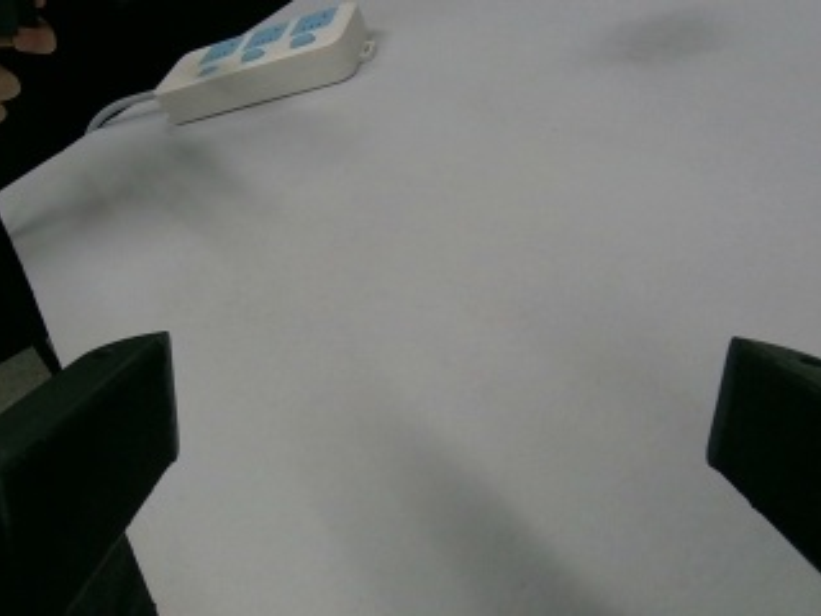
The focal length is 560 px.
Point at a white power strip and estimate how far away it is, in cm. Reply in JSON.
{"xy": [298, 55], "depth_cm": 37.8}
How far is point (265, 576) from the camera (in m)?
0.173
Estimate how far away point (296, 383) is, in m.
0.220
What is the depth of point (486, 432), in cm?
17.7
